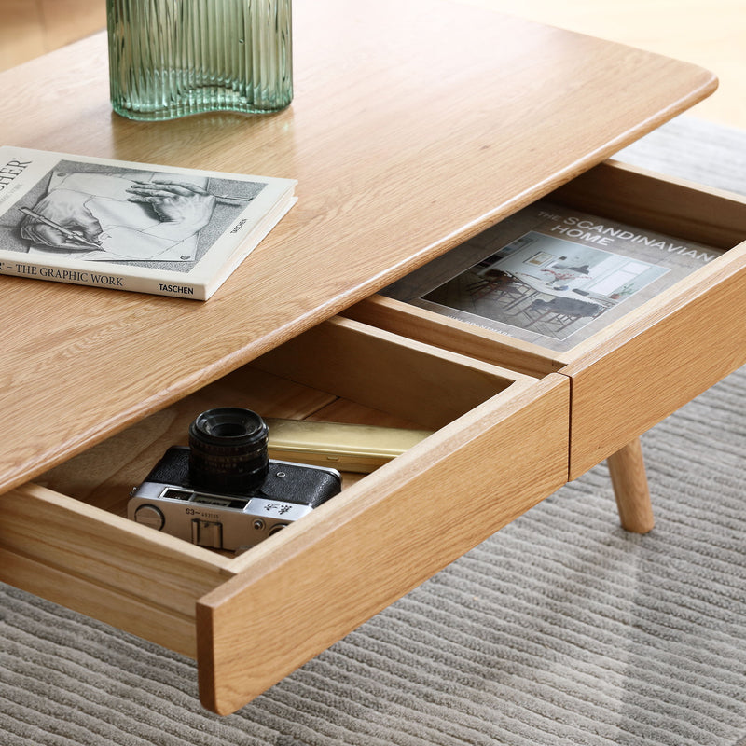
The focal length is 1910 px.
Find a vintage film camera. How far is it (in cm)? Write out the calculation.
Location: (227, 485)
Opposite edges: (131, 494), (339, 476)
Span in the image = sqrt((339 - 131)^2 + (494 - 476)^2) = 209 px
Physical span: about 12.7 cm
Depth = focal length * physical span / span in the image = 1910 * 12.7 / 209 = 116.1 cm
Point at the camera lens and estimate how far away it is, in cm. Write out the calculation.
Location: (228, 450)
Opposite edges: (227, 491), (228, 407)
Span in the image = sqrt((228 - 227)^2 + (491 - 407)^2) = 84 px
Physical span: about 5.1 cm
Depth = focal length * physical span / span in the image = 1910 * 5.1 / 84 = 116.0 cm
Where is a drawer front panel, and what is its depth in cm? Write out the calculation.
Location: (381, 539)
Opposite edges: (200, 673), (566, 405)
Span in the image = sqrt((566 - 200)^2 + (673 - 405)^2) = 454 px
Physical span: about 25.8 cm
Depth = focal length * physical span / span in the image = 1910 * 25.8 / 454 = 108.5 cm
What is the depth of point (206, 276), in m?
1.22
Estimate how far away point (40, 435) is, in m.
1.09
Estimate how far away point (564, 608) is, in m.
1.56
